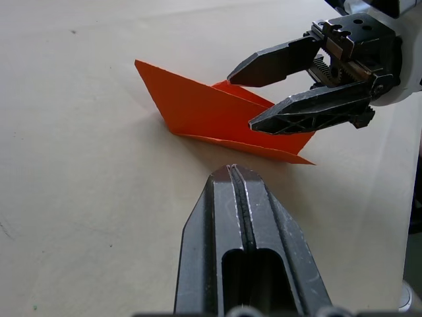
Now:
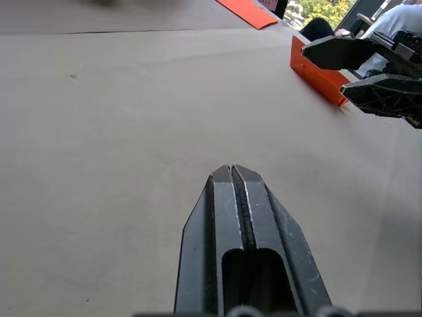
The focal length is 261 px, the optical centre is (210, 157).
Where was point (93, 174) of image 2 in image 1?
[105, 132]
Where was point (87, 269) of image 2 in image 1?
[110, 217]
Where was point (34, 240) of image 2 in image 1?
[60, 192]
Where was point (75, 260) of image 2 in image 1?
[98, 209]
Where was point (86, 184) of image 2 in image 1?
[100, 141]
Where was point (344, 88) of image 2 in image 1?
moved
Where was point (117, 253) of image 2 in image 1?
[134, 204]
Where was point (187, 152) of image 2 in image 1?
hidden
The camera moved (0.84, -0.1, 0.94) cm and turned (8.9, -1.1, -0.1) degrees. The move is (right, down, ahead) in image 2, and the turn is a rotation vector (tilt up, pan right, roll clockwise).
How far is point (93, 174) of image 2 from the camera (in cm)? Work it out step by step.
In image 1: (105, 132)
Lens distortion: small
Without the rotation = (105, 132) rotated by (-8.9, 1.1, 0.1) degrees = (111, 172)
Shift in x = 111 - 93 = 18 px
Pixels from centre = 111 - 210 = -99 px
Depth = (focal length * move right - pixels from centre * move ahead) / shift = (261 * 0.84 - (-99) * 0.94) / 18 = (219.24 - (-93.06)) / 18 = 312.3 / 18 = 17.4 cm
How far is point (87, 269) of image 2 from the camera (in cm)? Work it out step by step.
In image 1: (110, 217)
Lens distortion: small
Without the rotation = (110, 217) rotated by (-8.9, 1.1, 0.1) degrees = (111, 261)
Shift in x = 111 - 87 = 24 px
Pixels from centre = 111 - 210 = -99 px
Depth = (focal length * move right - pixels from centre * move ahead) / shift = (261 * 0.84 - (-99) * 0.94) / 24 = (219.24 - (-93.06)) / 24 = 312.3 / 24 = 13.0 cm
